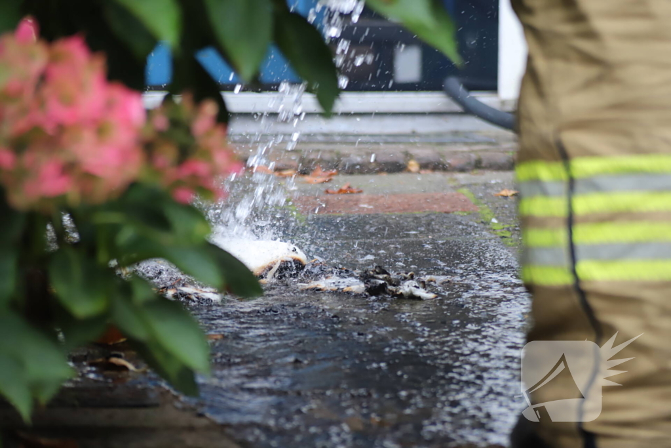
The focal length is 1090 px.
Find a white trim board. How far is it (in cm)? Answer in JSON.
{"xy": [350, 102], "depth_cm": 392.4}
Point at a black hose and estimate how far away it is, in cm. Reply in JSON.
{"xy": [477, 105], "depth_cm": 355.0}
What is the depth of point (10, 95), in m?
1.49
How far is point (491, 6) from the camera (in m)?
3.98
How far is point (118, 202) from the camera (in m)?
1.52
